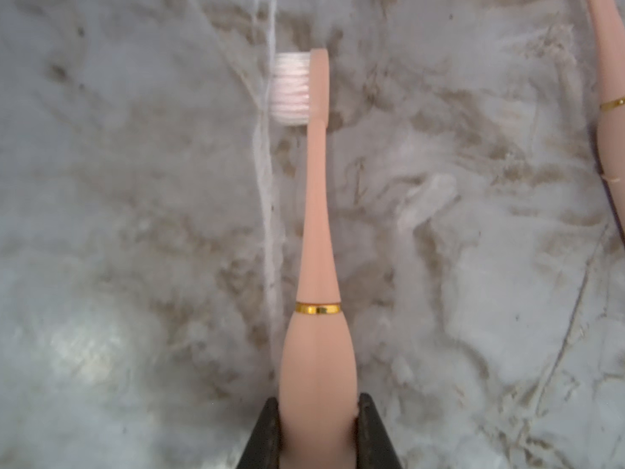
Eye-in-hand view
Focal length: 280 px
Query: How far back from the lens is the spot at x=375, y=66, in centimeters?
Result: 10.5
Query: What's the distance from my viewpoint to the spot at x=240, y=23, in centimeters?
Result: 9.4
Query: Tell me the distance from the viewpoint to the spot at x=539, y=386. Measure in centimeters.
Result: 12.7
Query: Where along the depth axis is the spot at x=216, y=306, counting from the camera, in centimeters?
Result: 9.2
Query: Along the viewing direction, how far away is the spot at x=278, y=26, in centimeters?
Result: 9.6
